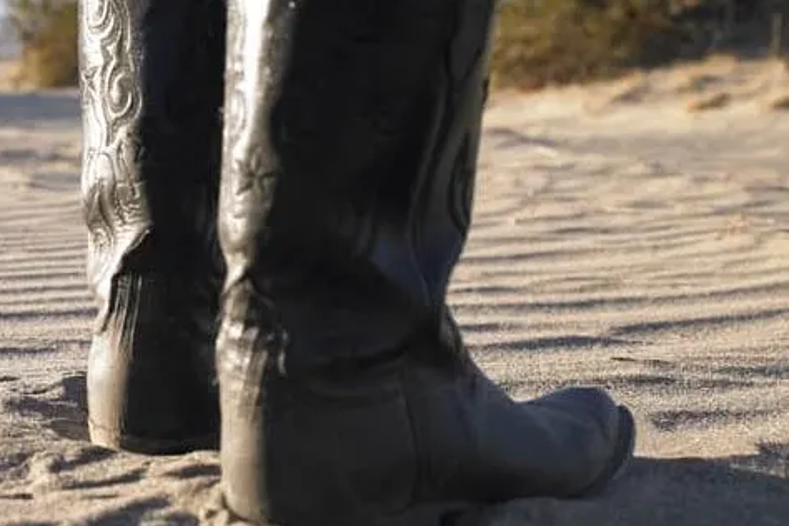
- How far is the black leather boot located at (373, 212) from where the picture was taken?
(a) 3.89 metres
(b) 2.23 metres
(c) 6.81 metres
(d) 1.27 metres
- d
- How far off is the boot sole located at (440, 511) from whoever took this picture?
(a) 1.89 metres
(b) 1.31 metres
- b
